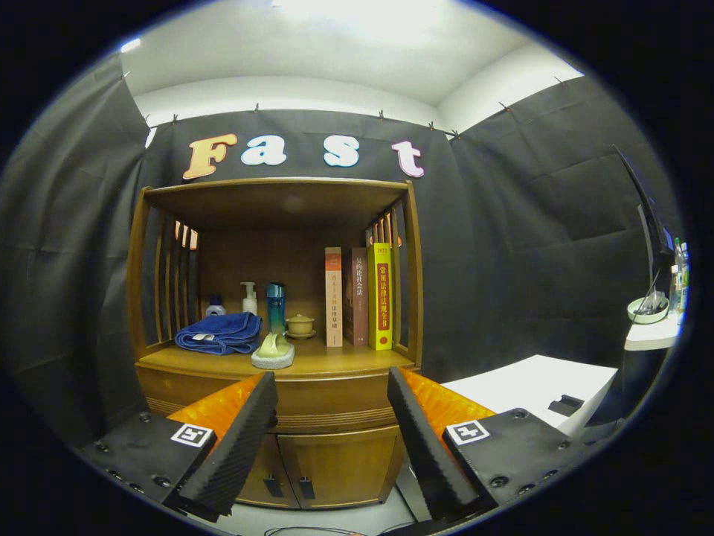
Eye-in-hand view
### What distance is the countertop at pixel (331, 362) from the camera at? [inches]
18.1 in

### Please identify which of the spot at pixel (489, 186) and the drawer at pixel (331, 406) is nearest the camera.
the drawer at pixel (331, 406)

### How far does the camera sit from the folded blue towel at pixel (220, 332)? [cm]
48.3 cm

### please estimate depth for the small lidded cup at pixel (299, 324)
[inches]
26.5 in

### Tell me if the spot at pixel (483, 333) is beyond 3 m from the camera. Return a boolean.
false

